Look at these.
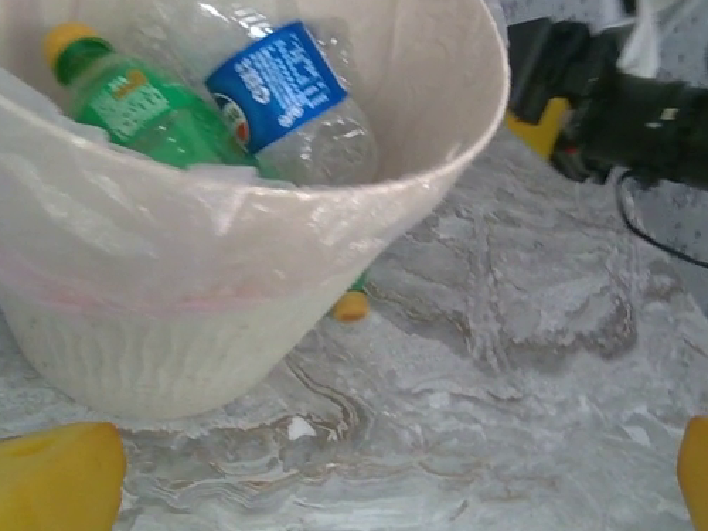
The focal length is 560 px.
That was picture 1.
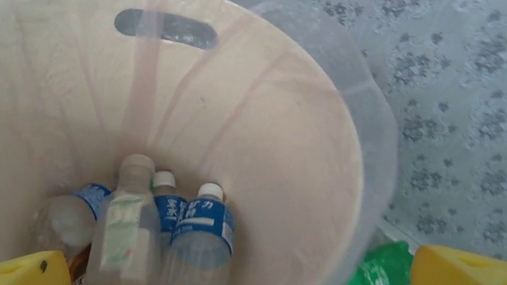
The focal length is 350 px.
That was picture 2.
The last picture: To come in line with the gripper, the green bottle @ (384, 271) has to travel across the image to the left.
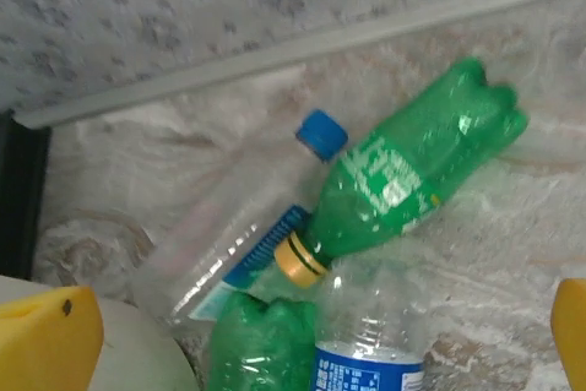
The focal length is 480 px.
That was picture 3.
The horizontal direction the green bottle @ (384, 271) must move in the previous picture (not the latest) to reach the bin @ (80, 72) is left.
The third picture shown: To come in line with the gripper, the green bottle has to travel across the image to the left.
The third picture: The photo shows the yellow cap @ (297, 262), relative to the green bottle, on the left.
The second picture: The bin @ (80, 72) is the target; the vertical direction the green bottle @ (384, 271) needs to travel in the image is up.
